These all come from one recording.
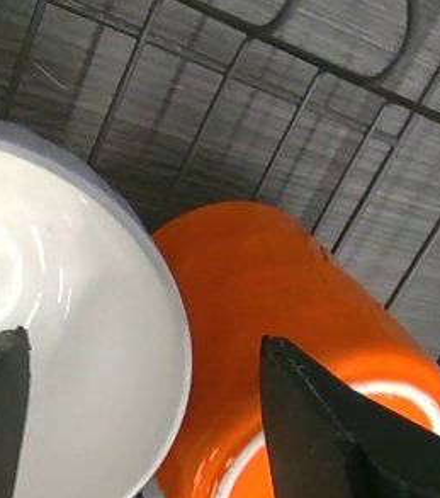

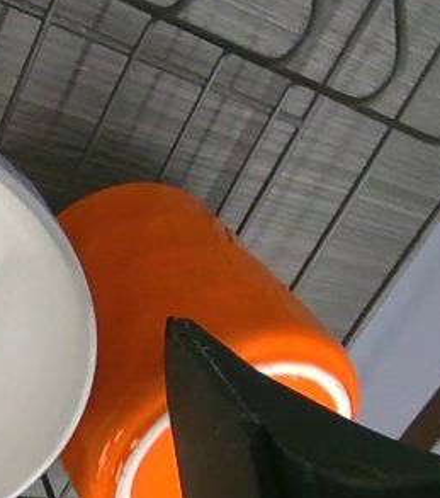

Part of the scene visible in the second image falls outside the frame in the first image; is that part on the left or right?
Right
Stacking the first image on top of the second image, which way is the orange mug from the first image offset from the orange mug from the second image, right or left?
Right
